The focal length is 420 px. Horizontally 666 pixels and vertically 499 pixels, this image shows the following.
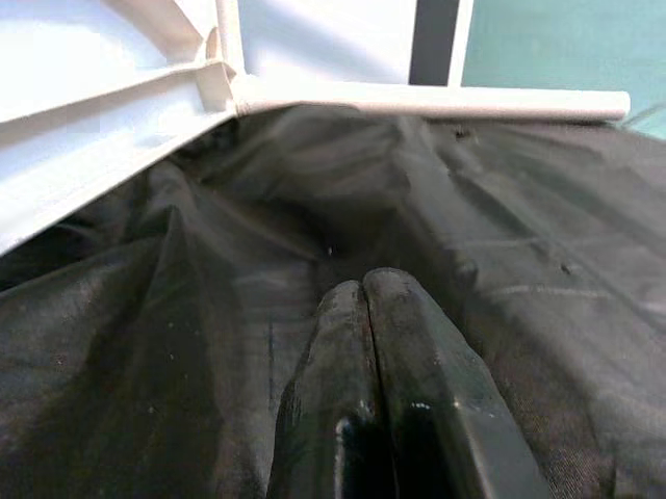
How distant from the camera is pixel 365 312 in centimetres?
7.0

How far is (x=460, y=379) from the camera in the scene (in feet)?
0.215

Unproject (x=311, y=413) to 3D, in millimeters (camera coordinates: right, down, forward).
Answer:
(-3, 23, 58)

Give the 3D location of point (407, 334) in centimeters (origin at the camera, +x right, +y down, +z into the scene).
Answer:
(1.3, 1.5, 7.2)

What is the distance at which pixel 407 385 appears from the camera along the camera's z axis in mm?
67

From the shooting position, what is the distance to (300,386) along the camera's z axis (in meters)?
0.063

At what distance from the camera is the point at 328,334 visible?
0.219ft

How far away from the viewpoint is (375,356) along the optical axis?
7.1 cm

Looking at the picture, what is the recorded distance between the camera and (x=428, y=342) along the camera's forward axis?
6.8 cm

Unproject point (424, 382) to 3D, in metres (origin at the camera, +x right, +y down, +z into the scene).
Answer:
(0.014, 0.022, 0.066)

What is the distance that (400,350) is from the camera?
70 mm

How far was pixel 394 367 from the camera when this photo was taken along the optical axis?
0.069 meters
